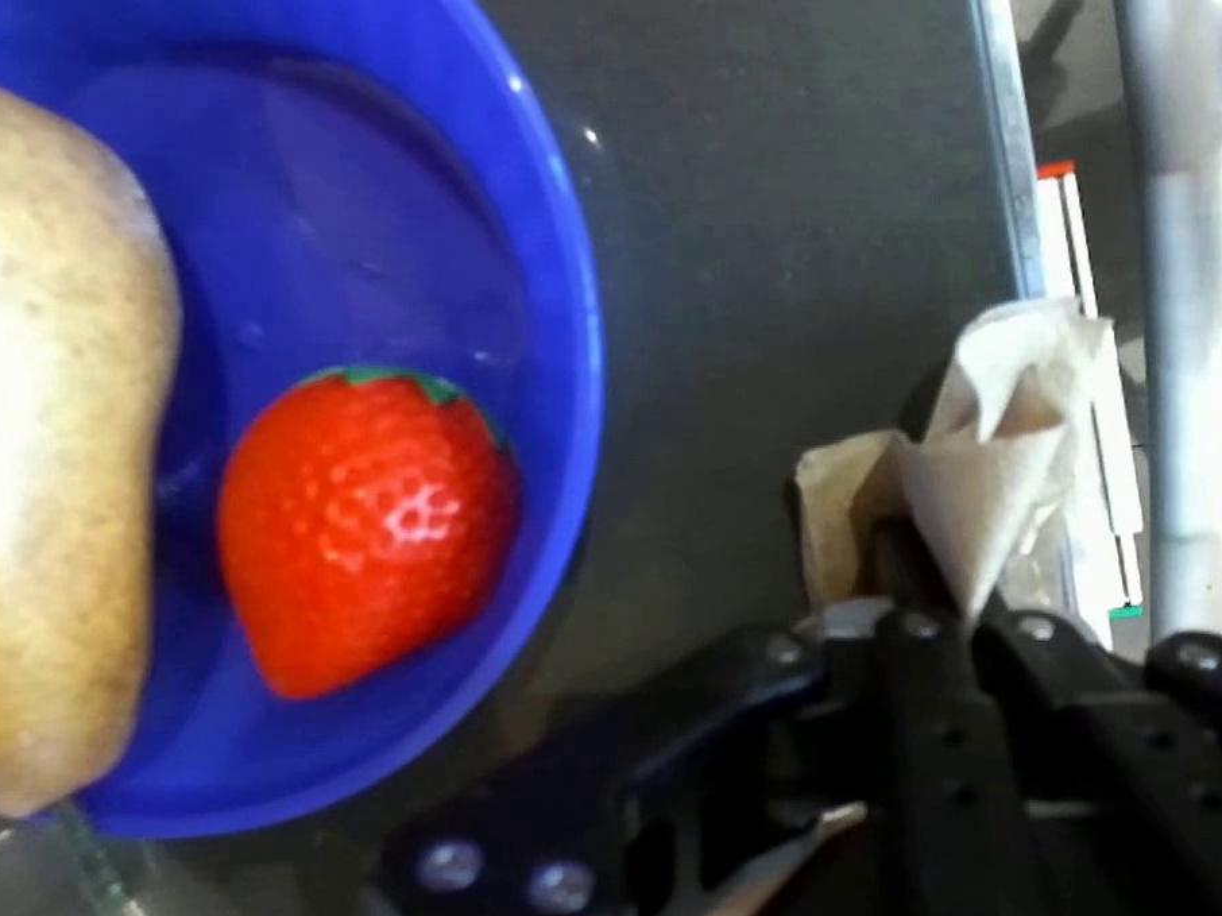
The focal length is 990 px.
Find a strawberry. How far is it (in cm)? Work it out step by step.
Position in the image: (363, 533)
Edge pixels: (226, 585), (500, 445)
Apparent size = sqrt((500 - 226)**2 + (585 - 445)**2) = 308 px
True size ~ 4.2 cm
Depth = focal length * true size / apparent size = 990 * 4.2 / 308 = 13.5 cm
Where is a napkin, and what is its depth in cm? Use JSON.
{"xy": [1010, 437], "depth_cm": 13.7}
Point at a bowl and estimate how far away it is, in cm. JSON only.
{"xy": [503, 174], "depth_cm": 15.0}
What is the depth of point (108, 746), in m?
0.139
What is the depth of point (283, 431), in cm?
14.0
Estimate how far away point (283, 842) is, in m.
0.194
